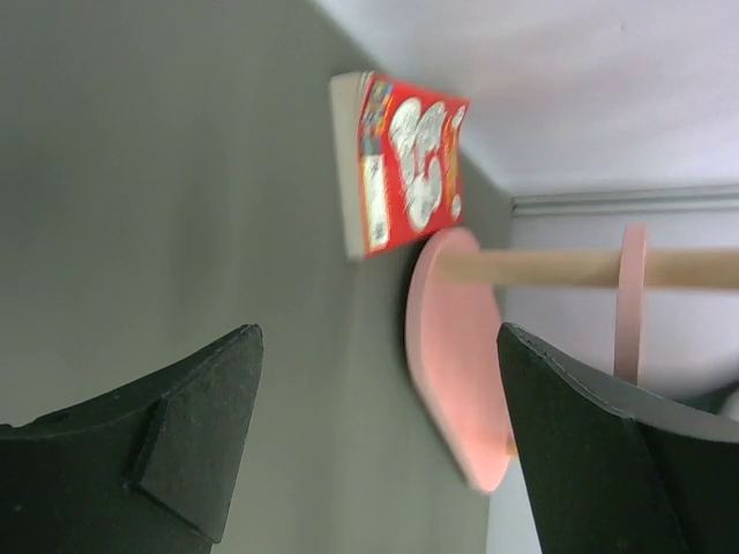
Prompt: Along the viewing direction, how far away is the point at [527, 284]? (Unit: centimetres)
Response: About 40.2 centimetres.

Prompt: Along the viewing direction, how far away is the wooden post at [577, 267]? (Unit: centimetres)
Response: About 38.0 centimetres.

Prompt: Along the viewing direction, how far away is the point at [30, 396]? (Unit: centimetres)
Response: About 17.1 centimetres.

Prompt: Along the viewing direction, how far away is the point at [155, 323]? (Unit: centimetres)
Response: About 21.4 centimetres.

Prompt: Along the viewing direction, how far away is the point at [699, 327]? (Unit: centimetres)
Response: About 65.1 centimetres.

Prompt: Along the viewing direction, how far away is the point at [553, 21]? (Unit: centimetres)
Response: About 33.6 centimetres.

